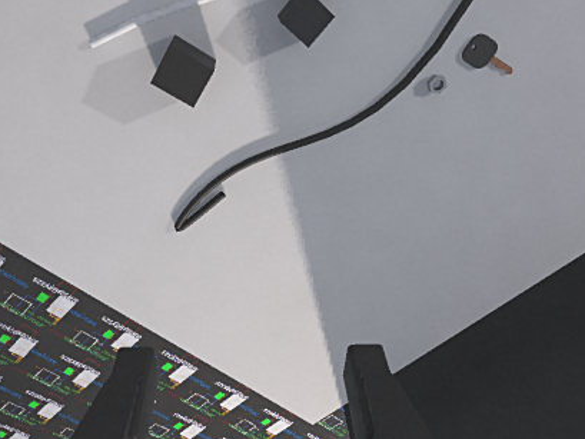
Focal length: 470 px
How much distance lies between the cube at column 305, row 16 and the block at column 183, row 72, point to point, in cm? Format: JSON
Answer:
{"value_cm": 9.2}
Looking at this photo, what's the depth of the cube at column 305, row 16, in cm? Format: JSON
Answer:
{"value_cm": 32.3}
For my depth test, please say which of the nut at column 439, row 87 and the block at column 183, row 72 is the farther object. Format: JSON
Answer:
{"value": "nut"}
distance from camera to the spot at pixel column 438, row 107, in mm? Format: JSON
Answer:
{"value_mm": 398}
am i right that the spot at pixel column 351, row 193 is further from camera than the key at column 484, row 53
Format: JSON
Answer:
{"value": true}
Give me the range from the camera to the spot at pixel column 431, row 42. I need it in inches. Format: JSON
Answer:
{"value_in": 14.5}
